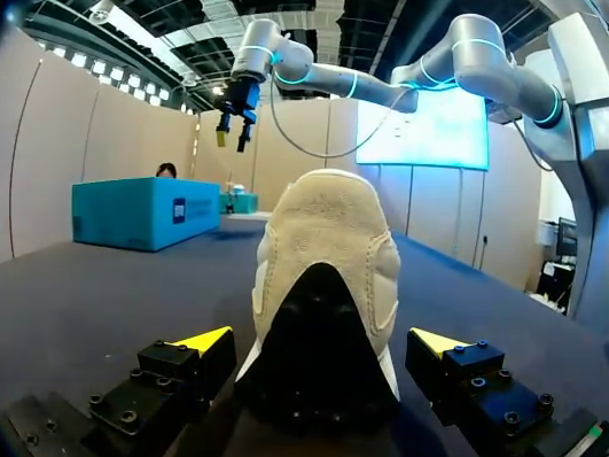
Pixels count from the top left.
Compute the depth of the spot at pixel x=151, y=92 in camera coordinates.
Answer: Roughly 4.49 m
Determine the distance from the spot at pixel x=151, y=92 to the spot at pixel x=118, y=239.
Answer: Roughly 6.39 m
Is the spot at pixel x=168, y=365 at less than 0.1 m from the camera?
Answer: Yes
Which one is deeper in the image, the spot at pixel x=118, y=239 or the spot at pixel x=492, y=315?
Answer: The spot at pixel x=118, y=239
